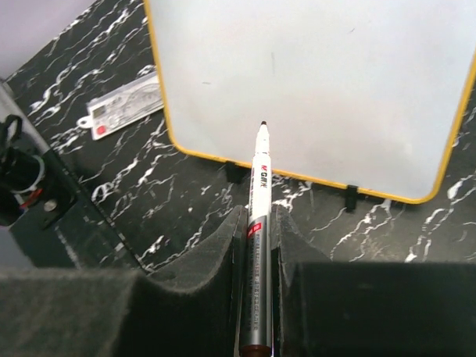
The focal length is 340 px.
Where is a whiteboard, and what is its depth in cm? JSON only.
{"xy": [339, 60], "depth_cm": 33.1}
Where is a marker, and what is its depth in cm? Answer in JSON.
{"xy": [256, 296], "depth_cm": 10.9}
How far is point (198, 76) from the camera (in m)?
0.404
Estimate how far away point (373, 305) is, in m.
0.031
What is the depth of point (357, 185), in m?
0.399
